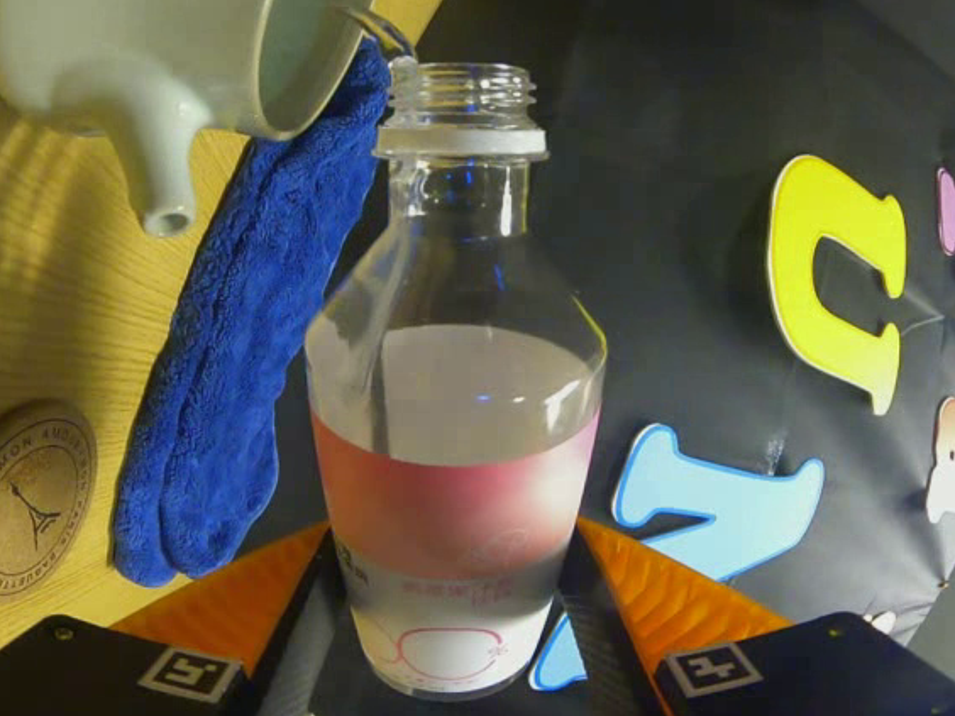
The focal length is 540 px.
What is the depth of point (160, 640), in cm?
7.0
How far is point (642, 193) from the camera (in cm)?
56.8
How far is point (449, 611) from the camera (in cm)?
10.0
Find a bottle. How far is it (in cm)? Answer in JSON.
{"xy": [454, 334], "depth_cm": 8.6}
